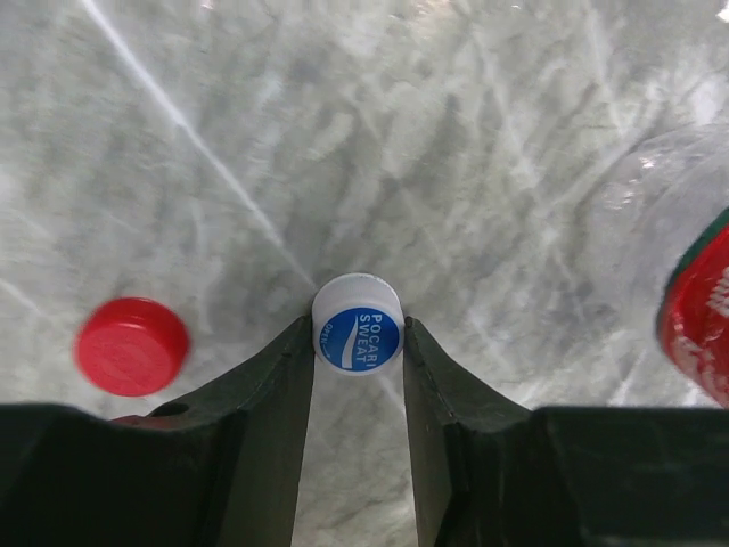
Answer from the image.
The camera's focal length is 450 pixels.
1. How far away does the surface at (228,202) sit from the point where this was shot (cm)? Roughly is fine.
13 centimetres.
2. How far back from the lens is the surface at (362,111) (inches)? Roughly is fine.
It's roughly 5 inches from the lens.
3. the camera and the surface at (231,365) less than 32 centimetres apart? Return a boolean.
true
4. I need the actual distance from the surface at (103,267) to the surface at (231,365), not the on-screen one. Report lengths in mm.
About 51 millimetres apart.
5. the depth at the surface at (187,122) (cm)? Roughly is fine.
12 centimetres, roughly.
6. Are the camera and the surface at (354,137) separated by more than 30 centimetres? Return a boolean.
false
